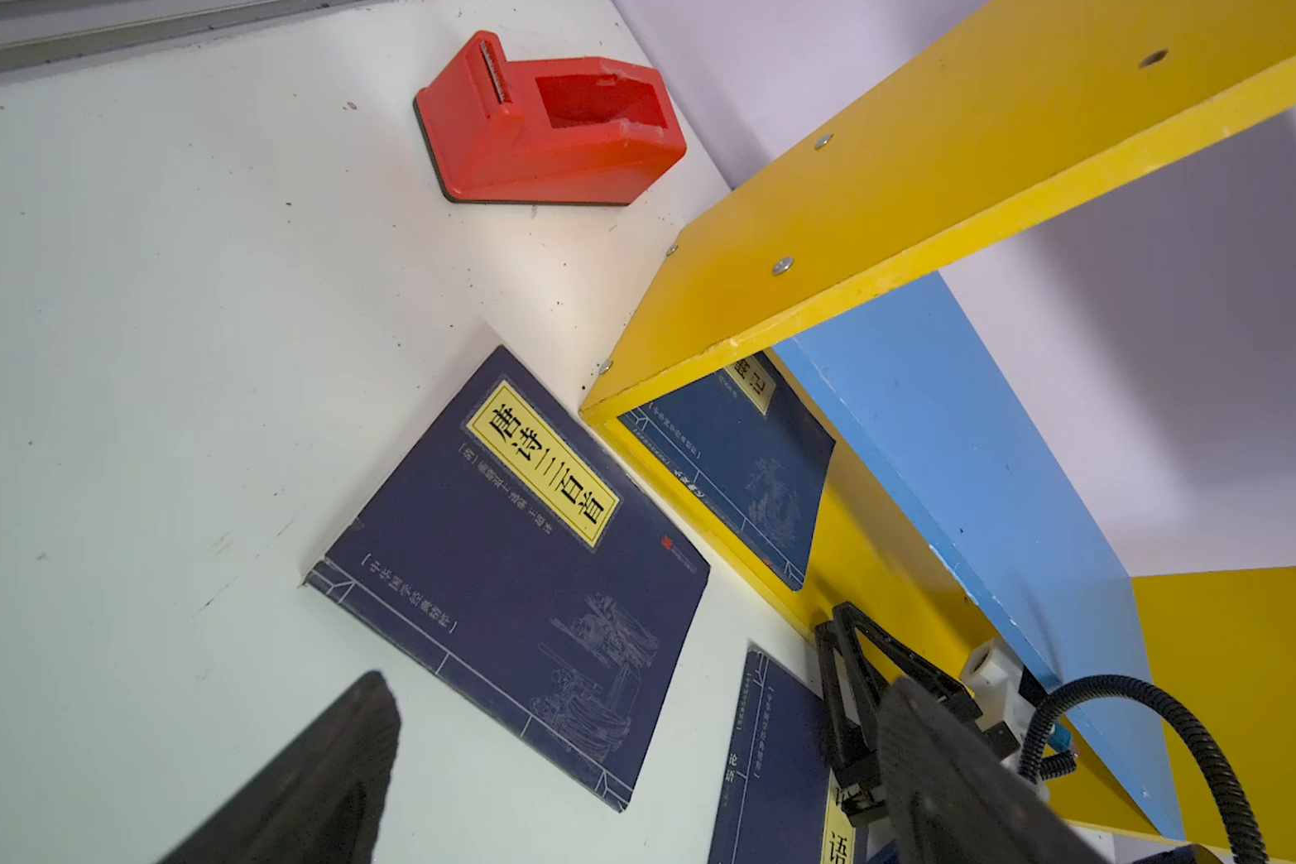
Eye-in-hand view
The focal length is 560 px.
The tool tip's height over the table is 18.6 cm.
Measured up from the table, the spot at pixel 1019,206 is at 24.0 cm.
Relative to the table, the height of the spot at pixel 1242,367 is 27.6 cm.
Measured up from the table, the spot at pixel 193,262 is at 0.0 cm.
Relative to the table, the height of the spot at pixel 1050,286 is 18.4 cm.
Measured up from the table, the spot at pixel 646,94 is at 6.9 cm.
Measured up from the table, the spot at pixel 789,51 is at 10.0 cm.
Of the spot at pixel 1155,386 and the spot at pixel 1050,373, the spot at pixel 1050,373 is lower.
